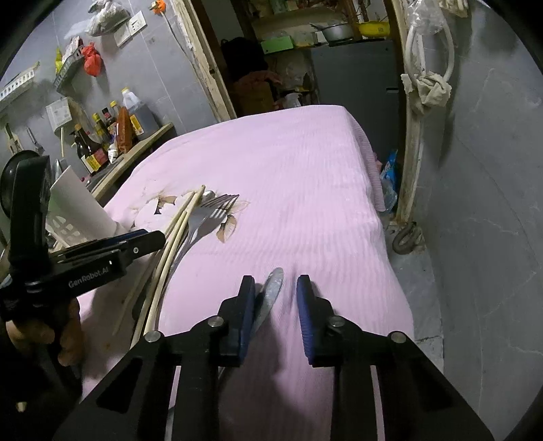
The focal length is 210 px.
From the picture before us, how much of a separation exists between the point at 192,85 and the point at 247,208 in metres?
0.69

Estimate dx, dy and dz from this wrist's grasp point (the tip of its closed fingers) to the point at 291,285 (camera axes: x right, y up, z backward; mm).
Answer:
(11, 0, -1)

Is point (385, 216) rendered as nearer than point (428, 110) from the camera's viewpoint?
No

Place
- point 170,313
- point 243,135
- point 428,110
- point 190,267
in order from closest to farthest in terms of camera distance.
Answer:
1. point 170,313
2. point 190,267
3. point 243,135
4. point 428,110

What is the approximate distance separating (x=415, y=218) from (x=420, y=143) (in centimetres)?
41.6

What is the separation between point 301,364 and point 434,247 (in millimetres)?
949

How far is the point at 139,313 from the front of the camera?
13.8cm

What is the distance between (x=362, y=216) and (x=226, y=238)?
0.12 meters

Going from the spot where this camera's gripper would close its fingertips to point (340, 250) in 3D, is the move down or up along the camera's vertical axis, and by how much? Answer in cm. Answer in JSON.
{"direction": "up", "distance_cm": 2.1}

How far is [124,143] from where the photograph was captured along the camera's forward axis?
62.6 cm

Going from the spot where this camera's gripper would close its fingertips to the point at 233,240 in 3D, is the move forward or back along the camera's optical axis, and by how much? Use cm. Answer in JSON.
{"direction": "forward", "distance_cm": 4.5}

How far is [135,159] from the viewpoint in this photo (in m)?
0.56

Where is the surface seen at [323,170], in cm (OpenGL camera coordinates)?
(5.3, 6.1, -20.9)

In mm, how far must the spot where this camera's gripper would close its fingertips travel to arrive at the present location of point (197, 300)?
59

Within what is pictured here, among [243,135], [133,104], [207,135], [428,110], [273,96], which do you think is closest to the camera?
[243,135]

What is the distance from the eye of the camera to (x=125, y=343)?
122mm

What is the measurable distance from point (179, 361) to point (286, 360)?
5.9cm

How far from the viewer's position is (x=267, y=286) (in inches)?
5.06

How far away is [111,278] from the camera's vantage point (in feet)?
0.36

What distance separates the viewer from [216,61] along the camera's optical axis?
1.849ft

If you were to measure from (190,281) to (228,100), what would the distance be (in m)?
0.74

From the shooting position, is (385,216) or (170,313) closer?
(170,313)

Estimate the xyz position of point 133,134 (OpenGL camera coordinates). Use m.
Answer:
(-0.577, 0.393, -0.658)

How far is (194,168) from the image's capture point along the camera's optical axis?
11.50 inches

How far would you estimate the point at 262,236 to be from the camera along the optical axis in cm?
16.8

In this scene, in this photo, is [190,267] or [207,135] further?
[207,135]

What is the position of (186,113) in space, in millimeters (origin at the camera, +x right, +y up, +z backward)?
(-340, 454, -678)
